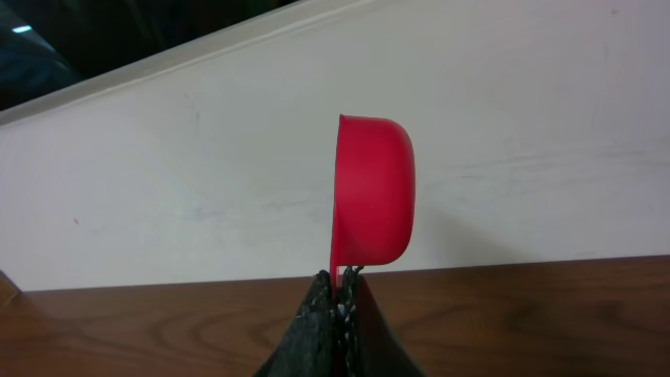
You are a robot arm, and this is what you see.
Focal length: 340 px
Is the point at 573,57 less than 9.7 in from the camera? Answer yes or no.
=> No.
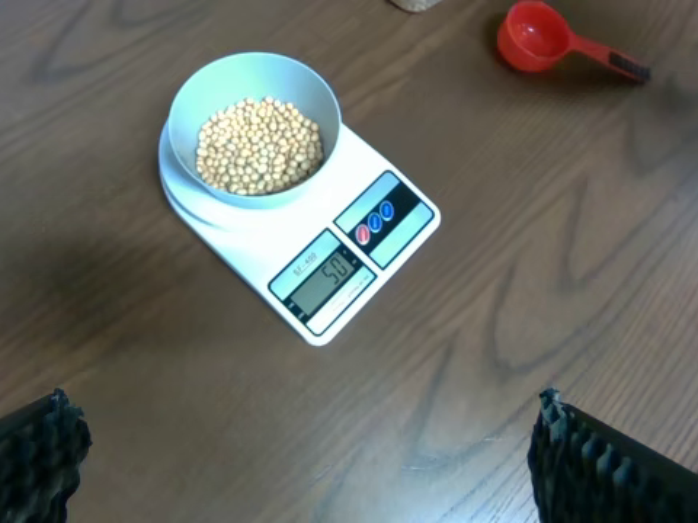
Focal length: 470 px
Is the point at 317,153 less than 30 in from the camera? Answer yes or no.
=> Yes.
